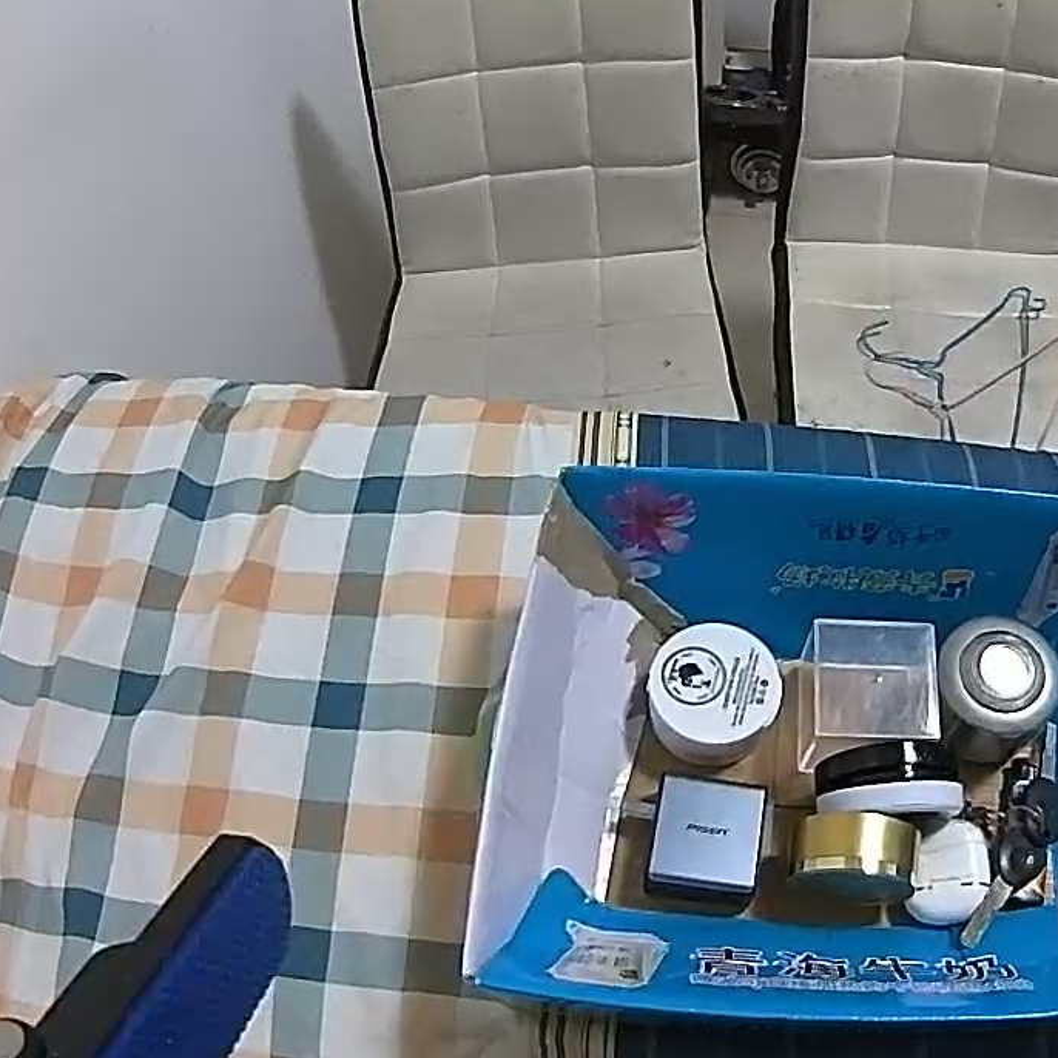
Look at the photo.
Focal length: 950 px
- white round jar visible: Yes
- the small dark square case est. width: 53 millimetres
- the silver metal tin at (x=1000, y=683) depth from viewpoint: 463 millimetres
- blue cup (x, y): Not in this picture
- gold-banded jar pixel: (x=853, y=853)
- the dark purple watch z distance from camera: Can't see any dark purple watch
